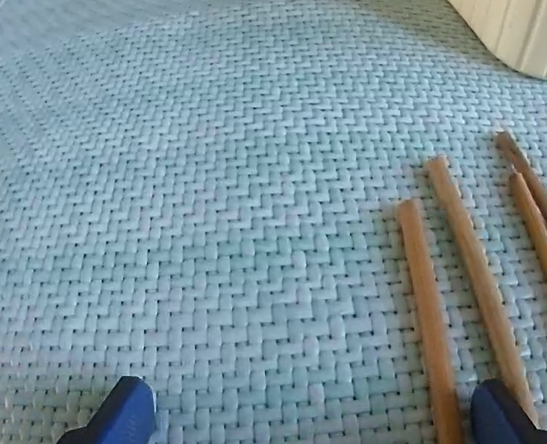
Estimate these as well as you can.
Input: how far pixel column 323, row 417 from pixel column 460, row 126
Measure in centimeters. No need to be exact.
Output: 12
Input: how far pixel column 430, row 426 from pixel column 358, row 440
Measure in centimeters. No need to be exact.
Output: 2
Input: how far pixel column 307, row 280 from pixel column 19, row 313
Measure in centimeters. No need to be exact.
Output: 9
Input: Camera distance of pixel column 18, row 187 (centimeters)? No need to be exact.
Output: 17
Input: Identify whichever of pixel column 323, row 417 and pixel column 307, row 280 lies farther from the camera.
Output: pixel column 307, row 280
